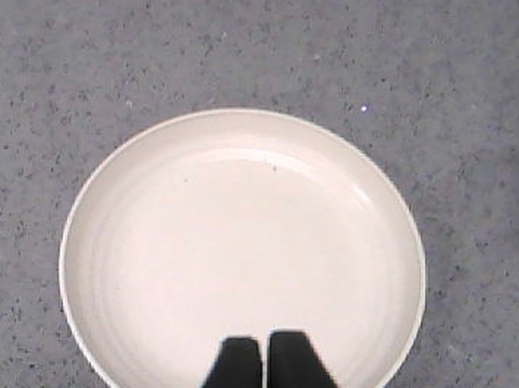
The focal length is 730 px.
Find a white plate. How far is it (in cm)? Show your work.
Location: (235, 223)
Opposite edges: (61, 281), (421, 244)
Size in pixels = √((421 - 61)² + (281 - 244)²) = 362 px
True size ≈ 19.3 cm
Distance = focal length × true size / size in pixels = 730 × 19.3 / 362 = 38.9 cm
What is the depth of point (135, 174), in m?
0.42
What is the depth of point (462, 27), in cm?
53.0
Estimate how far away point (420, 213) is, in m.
0.44
